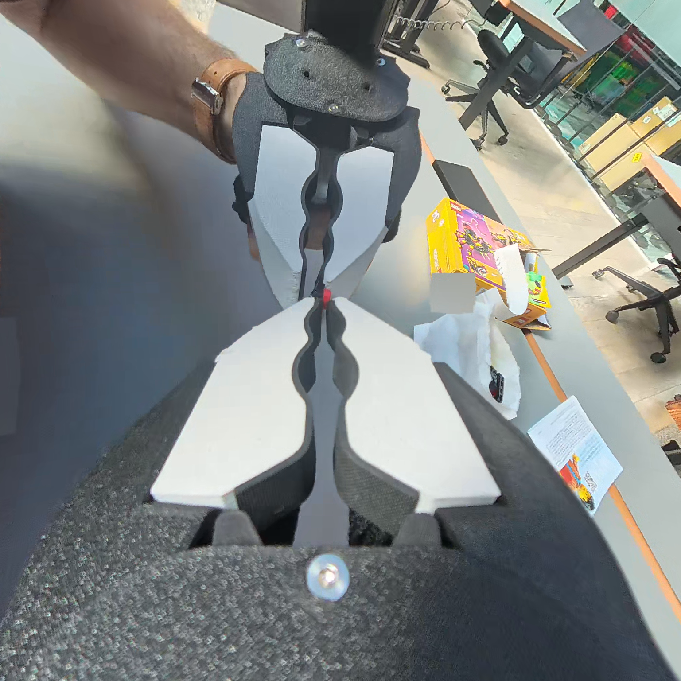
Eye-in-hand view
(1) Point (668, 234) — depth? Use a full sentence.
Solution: Along the camera's viewing axis, point (668, 234) is 1417 mm out.
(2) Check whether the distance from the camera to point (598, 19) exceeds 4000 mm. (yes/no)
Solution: no
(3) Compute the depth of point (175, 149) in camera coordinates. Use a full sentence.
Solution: Seen from the camera, point (175, 149) lies at a depth of 371 mm.
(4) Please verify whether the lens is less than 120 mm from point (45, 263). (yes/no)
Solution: no
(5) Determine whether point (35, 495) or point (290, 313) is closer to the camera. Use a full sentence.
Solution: Checking point (35, 495) against point (290, 313), the one with less depth is point (290, 313).
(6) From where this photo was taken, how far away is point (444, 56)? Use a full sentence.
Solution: The estimated depth of point (444, 56) from the camera is 3401 mm.
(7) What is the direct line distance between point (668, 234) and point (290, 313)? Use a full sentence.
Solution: Between point (668, 234) and point (290, 313), the distance is 1866 mm.
